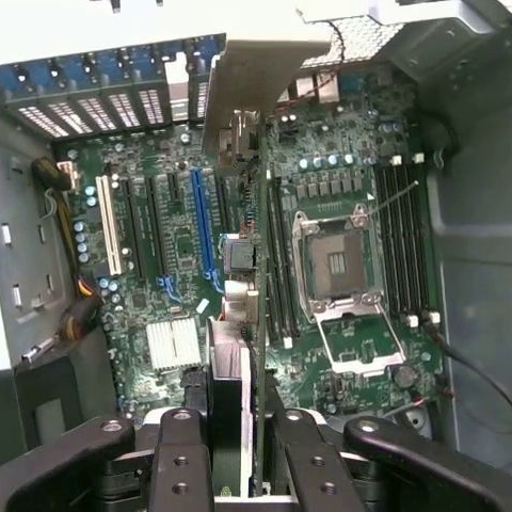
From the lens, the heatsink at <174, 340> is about 378 mm away.
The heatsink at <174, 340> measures 44 mm across.
